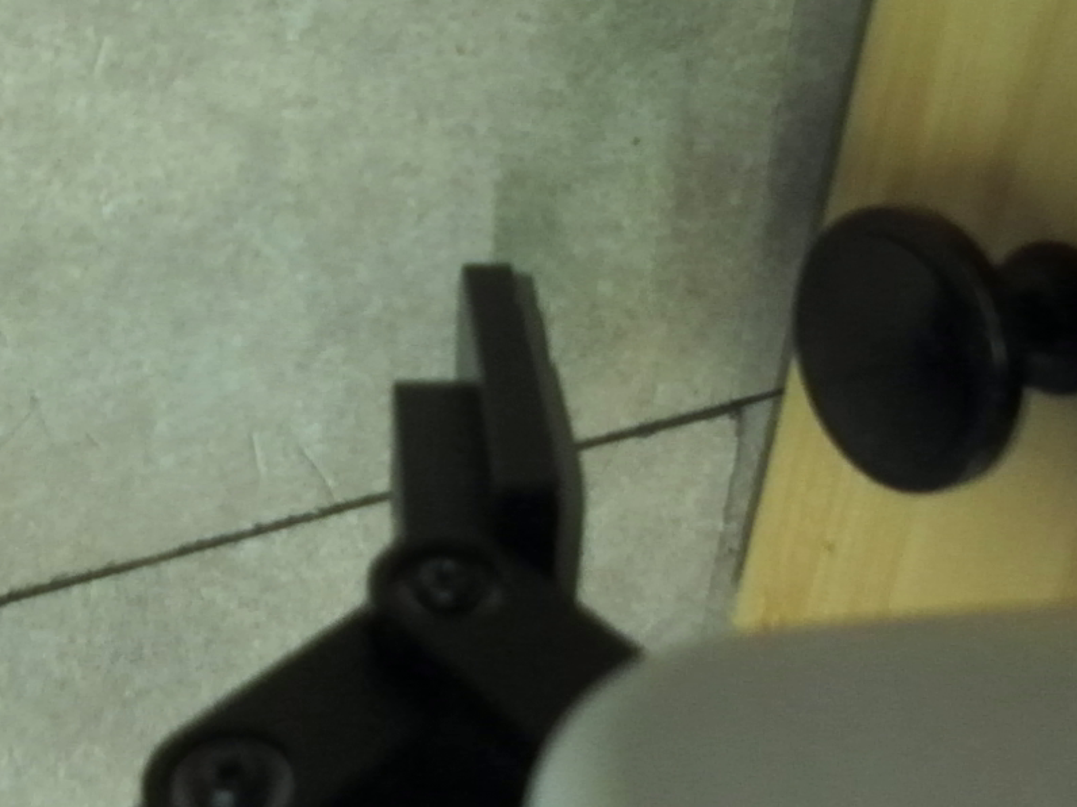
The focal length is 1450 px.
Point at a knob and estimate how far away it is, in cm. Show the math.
Location: (920, 376)
Opposite edges: (917, 494), (978, 245)
Span in pixels = √((978 − 917)² + (494 − 245)²) = 256 px
Physical span ≈ 3.0 cm
Distance = focal length × physical span ÷ span in pixels = 1450 × 3.0 ÷ 256 = 17.0 cm
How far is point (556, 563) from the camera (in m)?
0.114
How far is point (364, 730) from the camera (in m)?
0.100
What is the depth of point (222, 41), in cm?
15.6
